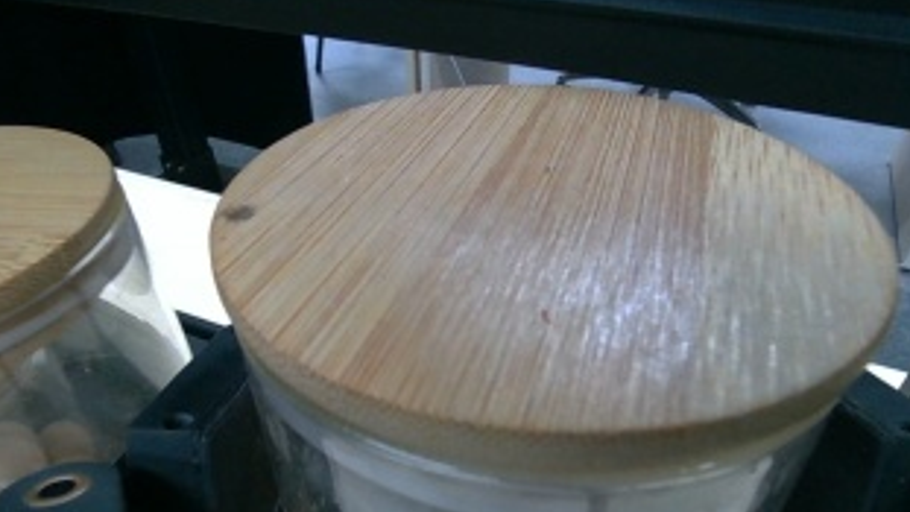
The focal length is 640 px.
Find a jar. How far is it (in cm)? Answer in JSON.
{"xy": [557, 285], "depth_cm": 5.8}
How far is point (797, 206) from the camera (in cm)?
6.8
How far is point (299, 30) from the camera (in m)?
0.181
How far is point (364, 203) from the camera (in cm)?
6.9
